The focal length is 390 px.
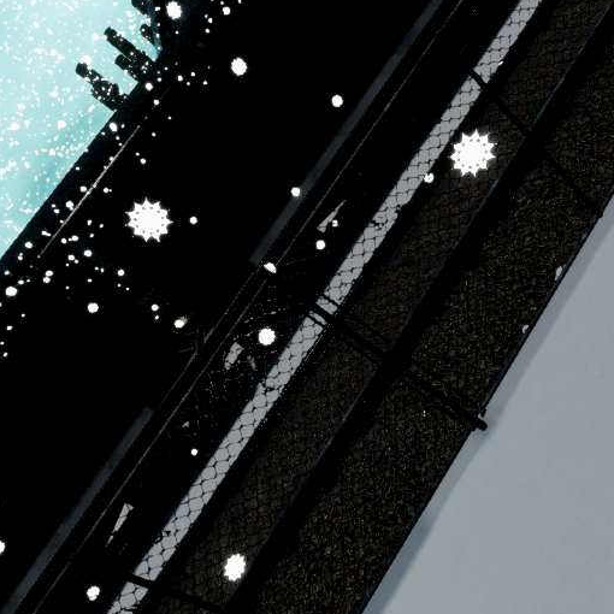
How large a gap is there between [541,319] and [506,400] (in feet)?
2.53

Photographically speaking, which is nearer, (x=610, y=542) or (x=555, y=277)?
(x=610, y=542)

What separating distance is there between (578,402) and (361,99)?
7253 mm

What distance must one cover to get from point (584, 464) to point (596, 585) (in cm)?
69

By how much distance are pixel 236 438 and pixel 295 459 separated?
2.69 meters

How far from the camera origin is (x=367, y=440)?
403cm

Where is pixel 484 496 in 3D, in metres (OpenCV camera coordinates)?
(1.29, 1.37, 2.78)

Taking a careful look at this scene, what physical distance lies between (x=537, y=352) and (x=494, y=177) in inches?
113

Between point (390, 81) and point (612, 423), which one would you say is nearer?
point (612, 423)

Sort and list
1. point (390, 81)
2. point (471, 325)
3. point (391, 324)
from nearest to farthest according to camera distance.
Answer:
point (471, 325)
point (391, 324)
point (390, 81)

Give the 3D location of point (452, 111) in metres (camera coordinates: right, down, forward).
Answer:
(3.11, -4.19, 7.96)

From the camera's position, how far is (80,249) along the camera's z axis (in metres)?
15.4

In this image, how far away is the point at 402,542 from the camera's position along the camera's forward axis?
9.94ft

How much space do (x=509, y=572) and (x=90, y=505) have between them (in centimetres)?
757

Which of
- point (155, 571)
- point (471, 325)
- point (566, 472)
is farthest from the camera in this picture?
point (155, 571)

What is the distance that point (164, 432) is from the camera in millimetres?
2456

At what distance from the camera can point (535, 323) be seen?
10.3ft

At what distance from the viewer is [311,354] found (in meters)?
6.21

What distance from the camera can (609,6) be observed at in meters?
2.97

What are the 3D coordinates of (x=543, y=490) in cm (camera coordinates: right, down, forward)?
(155, 119, 248)

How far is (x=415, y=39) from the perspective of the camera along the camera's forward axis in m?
7.88

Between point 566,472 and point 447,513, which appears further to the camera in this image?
point 447,513

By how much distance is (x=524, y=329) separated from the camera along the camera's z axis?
10.8 feet
